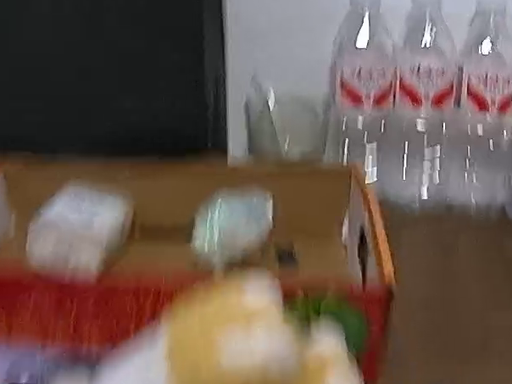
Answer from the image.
Reading the photo right to left like a line of Arabic text, do you come to the orange cardboard box located at (134, 303) before or after the photo's centre? after
Does the white cotton-bud pack lie within pixel columns 0 to width / 2? yes
